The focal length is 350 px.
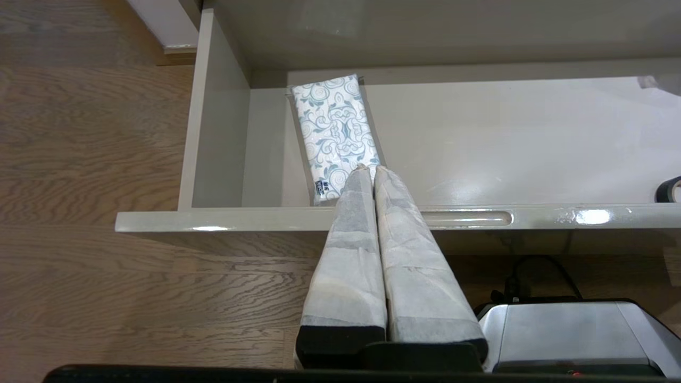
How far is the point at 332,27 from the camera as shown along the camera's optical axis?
0.479 metres

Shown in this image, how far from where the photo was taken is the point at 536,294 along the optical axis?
82.5cm

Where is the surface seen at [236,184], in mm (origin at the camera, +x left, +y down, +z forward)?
(152, -16, 502)

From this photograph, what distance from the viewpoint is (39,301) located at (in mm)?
912

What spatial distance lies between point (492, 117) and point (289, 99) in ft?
1.047

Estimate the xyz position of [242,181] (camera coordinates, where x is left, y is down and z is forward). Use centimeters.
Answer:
(15.0, -2.2, 52.8)

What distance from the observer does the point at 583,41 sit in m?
0.501

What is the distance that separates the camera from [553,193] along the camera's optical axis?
49.7 centimetres

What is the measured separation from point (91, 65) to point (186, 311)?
0.850m

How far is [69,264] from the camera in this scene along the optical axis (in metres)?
0.931

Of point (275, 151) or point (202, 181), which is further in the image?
point (275, 151)

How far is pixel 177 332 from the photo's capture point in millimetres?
859

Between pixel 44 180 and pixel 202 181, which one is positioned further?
pixel 44 180

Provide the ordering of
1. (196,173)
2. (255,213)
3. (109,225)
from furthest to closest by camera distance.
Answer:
1. (109,225)
2. (196,173)
3. (255,213)

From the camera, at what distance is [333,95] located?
0.519m

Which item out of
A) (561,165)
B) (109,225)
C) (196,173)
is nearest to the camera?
(196,173)

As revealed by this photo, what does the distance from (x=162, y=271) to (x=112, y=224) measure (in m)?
0.201

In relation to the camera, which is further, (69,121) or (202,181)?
(69,121)

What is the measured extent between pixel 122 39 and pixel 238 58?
2.901ft

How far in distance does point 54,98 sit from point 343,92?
3.512 ft

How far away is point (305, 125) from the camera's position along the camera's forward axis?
51.0cm

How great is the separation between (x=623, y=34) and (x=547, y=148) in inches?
7.19

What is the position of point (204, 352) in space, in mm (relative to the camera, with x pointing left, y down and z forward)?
(334, 382, 843)
